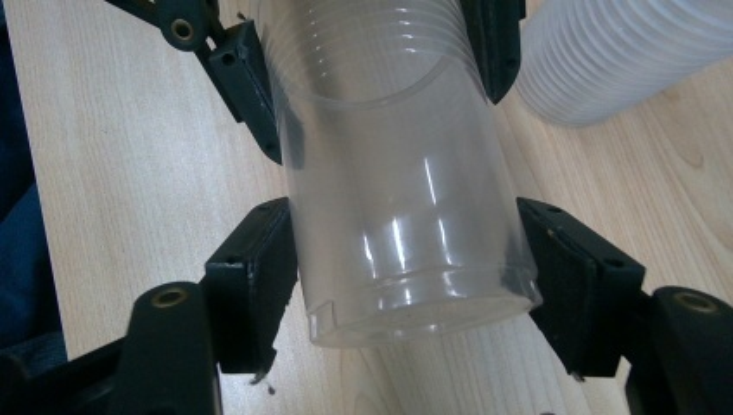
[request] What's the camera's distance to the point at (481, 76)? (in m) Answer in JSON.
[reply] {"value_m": 0.105}
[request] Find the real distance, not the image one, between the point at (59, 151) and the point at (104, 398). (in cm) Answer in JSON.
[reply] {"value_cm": 17.4}
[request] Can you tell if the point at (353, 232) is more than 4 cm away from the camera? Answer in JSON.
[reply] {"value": true}
